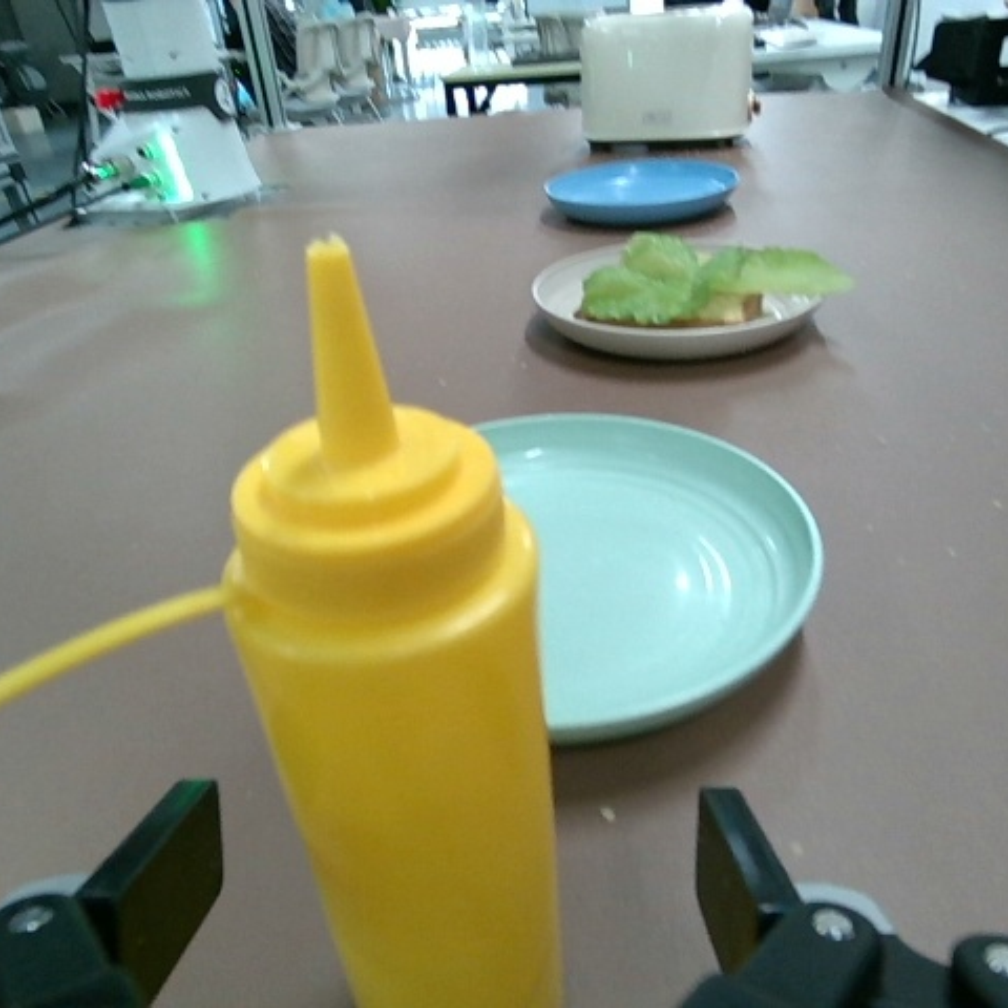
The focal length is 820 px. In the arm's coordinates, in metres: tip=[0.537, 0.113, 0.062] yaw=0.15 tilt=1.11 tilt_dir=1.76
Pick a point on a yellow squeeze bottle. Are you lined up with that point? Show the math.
Yellow squeeze bottle: pixel (400, 694)
Going straight down, the gripper lands at: (466, 803)
Gap right in the image ≈ 0.001 m
Gap up in the image ≈ -0.029 m, after correcting for the viewing angle (in raw pixels, the point is above the landing spot)
Image right, in the arm's axes = (cos(yaw), sin(yaw)) = (cos(0.15), sin(0.15)) = (0.989, 0.149)
Image up, in the arm's axes = (-sin(yaw), cos(yaw)) = (-0.149, 0.989)
Move = gap right × image right + gap up × image up = 0.001 × (0.989, 0.149) + (-0.029) × (-0.149, 0.989) = (0.005, -0.029) m
Target = tip + move = (0.537, 0.113) + (0.005, -0.029) = (0.542, 0.084) m
Distance to move = √(0.005² + (-0.029)²) = 0.029 m
Lined up (within 0.02 m)? 0.029 ≥ 0.02, so no
